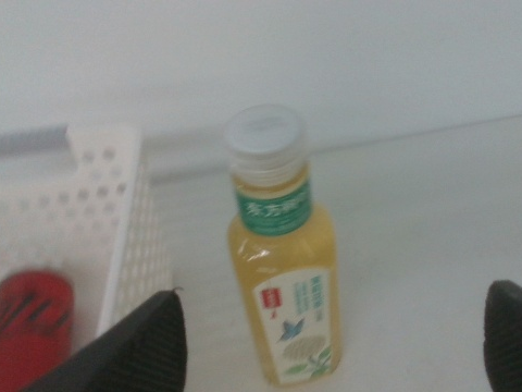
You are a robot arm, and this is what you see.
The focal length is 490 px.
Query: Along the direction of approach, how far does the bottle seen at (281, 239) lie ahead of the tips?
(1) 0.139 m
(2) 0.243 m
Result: (1)
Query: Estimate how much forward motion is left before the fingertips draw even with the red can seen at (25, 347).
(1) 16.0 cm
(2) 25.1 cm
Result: (1)
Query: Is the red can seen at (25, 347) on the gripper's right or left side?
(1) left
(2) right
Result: (1)
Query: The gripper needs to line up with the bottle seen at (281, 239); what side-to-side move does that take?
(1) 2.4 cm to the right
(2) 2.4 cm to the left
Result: (2)
